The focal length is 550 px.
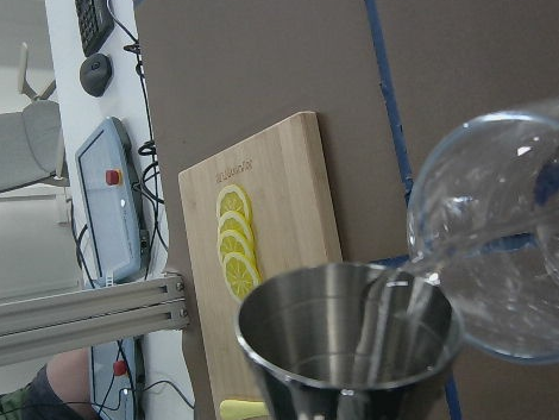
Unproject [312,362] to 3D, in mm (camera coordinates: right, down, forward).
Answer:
(11, 49, 179)

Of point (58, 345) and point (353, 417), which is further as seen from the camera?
point (58, 345)

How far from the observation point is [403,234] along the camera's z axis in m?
0.416

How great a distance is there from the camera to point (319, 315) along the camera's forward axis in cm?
18.2

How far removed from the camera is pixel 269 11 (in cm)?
52.3

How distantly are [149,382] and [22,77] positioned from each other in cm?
157.6

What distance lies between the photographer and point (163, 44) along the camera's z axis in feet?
2.294

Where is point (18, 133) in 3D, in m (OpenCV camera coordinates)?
(-0.965, -0.282, 2.085)

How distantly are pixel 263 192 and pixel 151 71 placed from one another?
0.303 meters

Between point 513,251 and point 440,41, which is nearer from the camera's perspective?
point 513,251

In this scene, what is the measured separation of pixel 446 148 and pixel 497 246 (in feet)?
0.146

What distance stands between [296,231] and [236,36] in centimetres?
22.1

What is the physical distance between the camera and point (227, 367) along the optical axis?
0.603 meters

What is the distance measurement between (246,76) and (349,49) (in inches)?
5.78

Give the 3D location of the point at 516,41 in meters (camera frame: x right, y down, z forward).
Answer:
(0.145, -0.103, 0.332)

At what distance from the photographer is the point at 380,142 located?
1.400 ft

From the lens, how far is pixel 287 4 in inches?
19.74

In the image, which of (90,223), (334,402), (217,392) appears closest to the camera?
(334,402)

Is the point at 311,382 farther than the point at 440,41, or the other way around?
the point at 440,41

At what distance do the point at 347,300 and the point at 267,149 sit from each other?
1.141 ft

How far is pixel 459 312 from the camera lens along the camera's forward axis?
14.8cm

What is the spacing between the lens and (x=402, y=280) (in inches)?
6.74

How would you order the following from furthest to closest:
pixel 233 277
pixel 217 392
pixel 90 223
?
pixel 90 223 → pixel 217 392 → pixel 233 277
